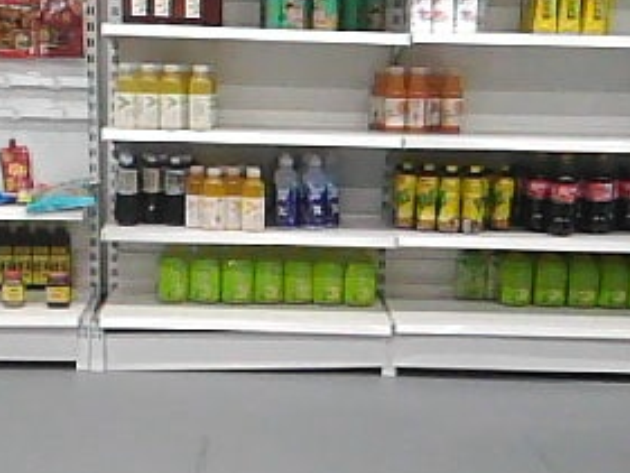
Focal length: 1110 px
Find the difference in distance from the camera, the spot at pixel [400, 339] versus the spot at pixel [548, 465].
1.9 ft
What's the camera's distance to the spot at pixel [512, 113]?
11.5 ft
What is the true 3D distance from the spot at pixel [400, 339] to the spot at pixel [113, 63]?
4.0 ft
